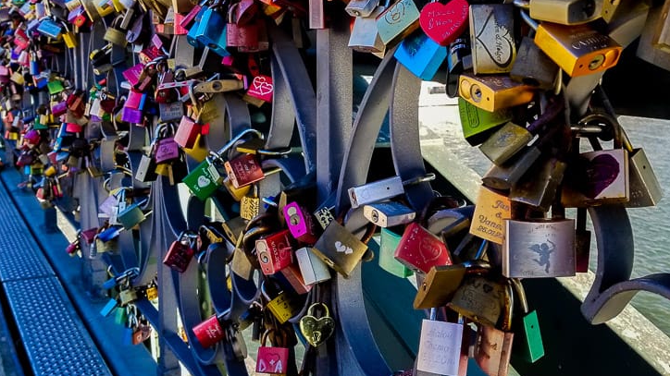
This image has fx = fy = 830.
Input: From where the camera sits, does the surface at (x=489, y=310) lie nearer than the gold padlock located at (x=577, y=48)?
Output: no
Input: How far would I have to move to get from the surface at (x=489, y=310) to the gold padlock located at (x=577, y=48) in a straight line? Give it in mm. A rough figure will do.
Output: 204 mm
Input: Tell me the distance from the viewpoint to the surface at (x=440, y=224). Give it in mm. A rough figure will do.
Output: 619 mm
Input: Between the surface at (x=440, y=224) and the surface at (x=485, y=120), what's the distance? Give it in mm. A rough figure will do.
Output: 113 mm
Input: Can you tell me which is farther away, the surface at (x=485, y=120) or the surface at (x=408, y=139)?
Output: the surface at (x=408, y=139)
